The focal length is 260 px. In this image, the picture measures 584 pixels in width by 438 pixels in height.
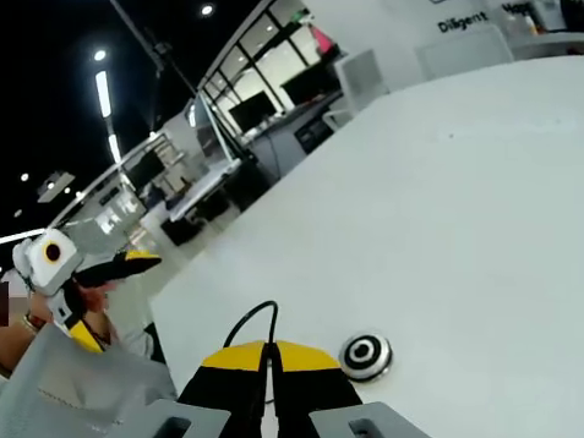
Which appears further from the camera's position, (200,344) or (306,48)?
(306,48)

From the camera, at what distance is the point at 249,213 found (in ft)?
2.18

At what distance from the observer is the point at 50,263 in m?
0.20

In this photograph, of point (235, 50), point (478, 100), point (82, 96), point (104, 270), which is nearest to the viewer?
point (104, 270)

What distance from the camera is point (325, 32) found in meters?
1.92

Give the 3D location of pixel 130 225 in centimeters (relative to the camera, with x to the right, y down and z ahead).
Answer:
(-338.0, 15.9, 467.4)

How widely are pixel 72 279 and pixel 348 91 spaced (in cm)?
165.1

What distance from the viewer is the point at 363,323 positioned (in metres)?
0.22

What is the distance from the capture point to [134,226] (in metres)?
4.71

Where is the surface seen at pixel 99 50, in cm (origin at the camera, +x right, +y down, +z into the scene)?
(-205.2, -185.1, 177.2)

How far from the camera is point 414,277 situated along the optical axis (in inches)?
9.05

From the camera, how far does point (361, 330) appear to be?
0.21m

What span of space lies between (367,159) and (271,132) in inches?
73.25

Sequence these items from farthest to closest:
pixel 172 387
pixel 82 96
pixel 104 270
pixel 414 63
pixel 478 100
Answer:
pixel 82 96 → pixel 414 63 → pixel 478 100 → pixel 172 387 → pixel 104 270

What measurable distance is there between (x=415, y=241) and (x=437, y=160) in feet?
0.61

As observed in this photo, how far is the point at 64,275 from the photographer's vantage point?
22.1cm

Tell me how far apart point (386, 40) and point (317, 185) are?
1931 millimetres

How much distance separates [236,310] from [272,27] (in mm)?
3779

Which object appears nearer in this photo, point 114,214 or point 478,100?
point 478,100

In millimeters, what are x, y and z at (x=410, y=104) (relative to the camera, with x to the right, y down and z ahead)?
(383, -357, 700)

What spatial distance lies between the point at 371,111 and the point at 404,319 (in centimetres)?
85.4

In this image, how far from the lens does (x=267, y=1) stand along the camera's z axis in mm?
2489
